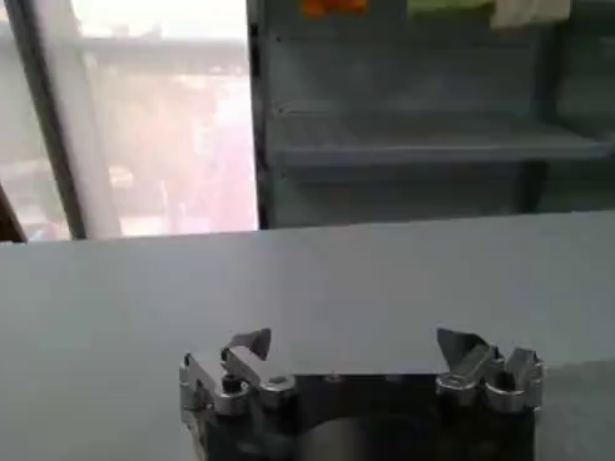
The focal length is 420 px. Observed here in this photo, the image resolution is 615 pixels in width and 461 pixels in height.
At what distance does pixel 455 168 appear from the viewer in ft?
4.532

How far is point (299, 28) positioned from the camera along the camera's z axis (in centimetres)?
118.7

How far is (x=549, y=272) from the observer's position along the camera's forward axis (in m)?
0.354

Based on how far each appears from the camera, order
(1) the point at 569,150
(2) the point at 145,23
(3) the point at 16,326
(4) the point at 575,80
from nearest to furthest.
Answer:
(3) the point at 16,326 < (1) the point at 569,150 < (4) the point at 575,80 < (2) the point at 145,23

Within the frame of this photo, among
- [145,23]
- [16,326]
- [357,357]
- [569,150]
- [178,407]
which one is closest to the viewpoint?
[178,407]

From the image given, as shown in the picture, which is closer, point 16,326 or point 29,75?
point 16,326

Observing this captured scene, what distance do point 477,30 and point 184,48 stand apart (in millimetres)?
931

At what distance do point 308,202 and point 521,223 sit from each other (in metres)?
0.969

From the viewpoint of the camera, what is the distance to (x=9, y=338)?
0.283 metres

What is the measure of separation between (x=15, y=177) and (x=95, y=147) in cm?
32.5

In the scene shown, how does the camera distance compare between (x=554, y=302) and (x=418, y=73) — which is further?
(x=418, y=73)

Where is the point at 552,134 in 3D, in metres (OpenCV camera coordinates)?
(0.684, -0.267, 1.110)

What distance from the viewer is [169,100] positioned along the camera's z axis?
4.730 feet

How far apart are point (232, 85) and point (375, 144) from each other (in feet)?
2.183

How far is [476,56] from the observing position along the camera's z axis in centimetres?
127.1

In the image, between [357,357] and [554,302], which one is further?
[554,302]

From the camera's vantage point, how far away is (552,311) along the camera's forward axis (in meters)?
0.304

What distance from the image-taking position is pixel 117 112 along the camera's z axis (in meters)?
1.454

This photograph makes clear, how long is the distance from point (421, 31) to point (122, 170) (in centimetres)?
112.8

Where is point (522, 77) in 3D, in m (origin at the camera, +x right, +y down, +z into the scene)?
(0.706, -0.502, 1.312)

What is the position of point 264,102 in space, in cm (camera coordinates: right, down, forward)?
(-12.7, -38.8, 126.3)

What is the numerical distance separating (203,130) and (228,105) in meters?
0.129

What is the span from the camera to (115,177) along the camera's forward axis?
155.1cm
